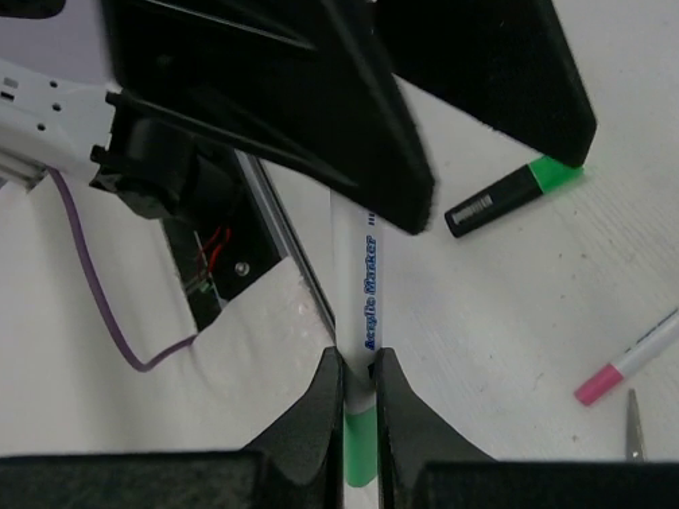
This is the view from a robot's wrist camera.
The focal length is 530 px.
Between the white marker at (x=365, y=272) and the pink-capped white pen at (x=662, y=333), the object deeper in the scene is the pink-capped white pen.
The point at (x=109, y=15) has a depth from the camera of 11.3 centimeters.
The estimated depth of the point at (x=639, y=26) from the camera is 39.0 centimeters.
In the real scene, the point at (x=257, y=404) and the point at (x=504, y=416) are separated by 20.9 centimeters, point to point.
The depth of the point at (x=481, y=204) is 39.6 centimeters.
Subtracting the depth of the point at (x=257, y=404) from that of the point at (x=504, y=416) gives -10.0 centimeters.
